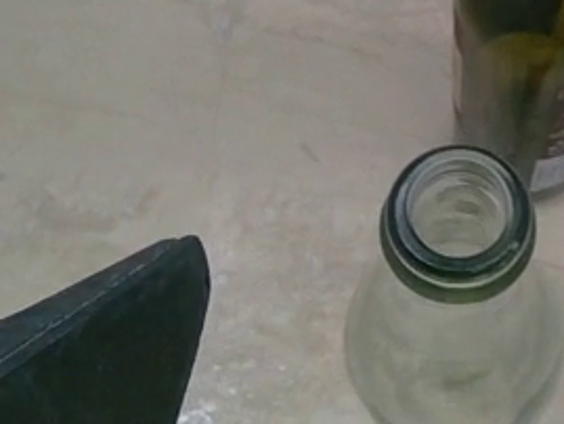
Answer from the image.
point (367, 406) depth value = 46.2 centimetres
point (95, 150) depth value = 52.9 centimetres
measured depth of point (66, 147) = 53.3 centimetres
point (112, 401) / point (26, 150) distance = 43.1 centimetres
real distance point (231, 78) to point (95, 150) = 8.1 centimetres
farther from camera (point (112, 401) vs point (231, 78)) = point (231, 78)
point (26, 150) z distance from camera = 53.6 centimetres
